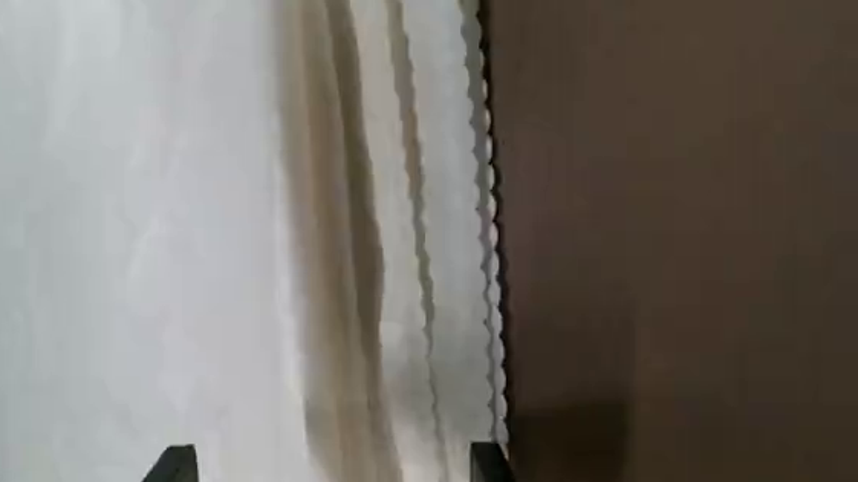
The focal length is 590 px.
In the plane perpendicular to the gripper's axis, the tool must move to align with the cloth near <182, 103> by 54 mm to the left and 98 mm up.
In the gripper's forward direction, the gap from the tips to the cloth near <182, 103> measures 53 mm.
